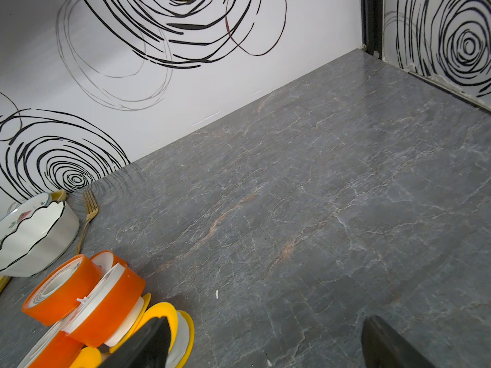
Q1. Which direction, left or right, do you sweep the yellow spool near (88, 361) to get it closer to the gripper, as the camera sees it?
A1. right

Q2. Camera's-eye view: which sideways move, right or left, would carry the gripper clear of the yellow spool near (88, 361)?
A2. right

